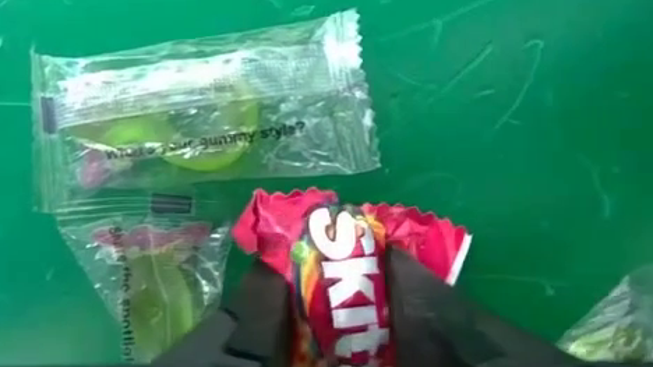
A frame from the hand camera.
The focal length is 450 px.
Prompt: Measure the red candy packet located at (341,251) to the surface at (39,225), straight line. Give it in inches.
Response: Roughly 2.9 inches.

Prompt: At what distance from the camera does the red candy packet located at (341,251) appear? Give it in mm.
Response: About 87 millimetres from the camera.

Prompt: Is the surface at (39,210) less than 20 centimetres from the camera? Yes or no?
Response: yes

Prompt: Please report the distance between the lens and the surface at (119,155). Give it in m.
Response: Depth: 0.098 metres.

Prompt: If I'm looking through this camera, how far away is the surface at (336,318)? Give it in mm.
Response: 84 millimetres from the camera.

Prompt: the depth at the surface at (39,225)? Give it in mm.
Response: The surface at (39,225) sits about 105 millimetres away.

